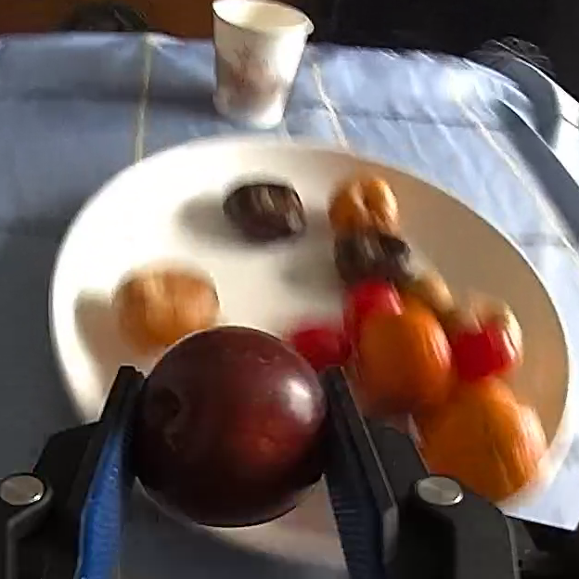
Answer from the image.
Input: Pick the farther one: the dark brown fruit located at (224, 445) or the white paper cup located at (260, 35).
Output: the white paper cup
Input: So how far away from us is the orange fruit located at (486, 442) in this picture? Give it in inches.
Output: roughly 7 inches
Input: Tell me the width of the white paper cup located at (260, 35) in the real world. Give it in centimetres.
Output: roughly 6 centimetres
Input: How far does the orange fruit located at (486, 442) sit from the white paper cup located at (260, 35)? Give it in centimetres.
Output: roughly 31 centimetres
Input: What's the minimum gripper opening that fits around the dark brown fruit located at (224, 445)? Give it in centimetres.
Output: roughly 3 centimetres
